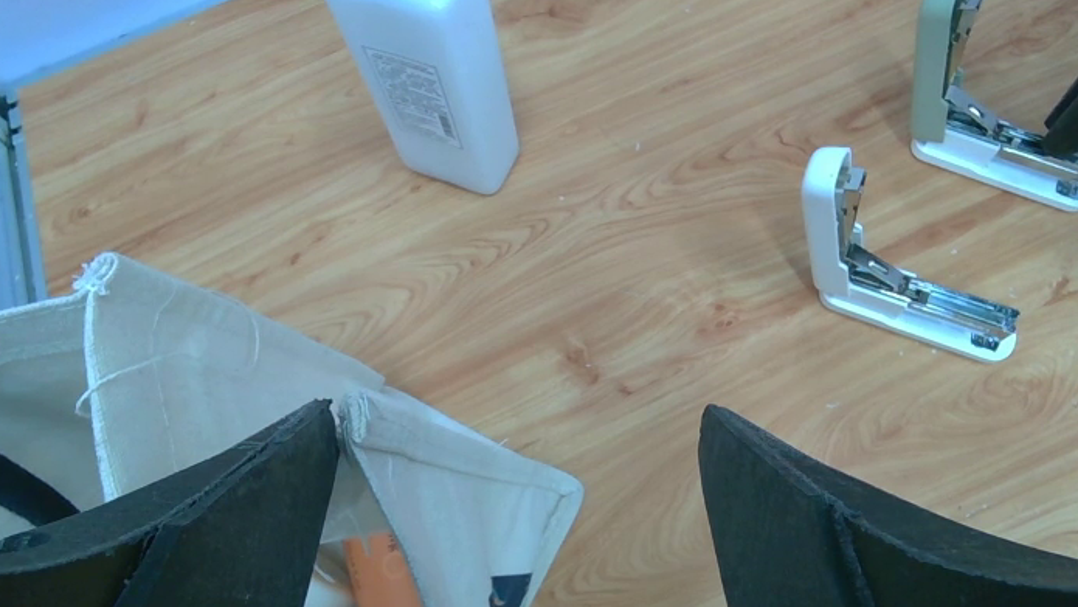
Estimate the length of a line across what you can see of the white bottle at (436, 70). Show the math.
Actual size ≈ 7.7 cm
Edge pixels: (368, 85), (499, 58)
Size in pixels = √((499 - 368)² + (85 - 58)²) = 134 px
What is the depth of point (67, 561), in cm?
6.2
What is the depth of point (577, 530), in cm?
37.4
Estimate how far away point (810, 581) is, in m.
0.09
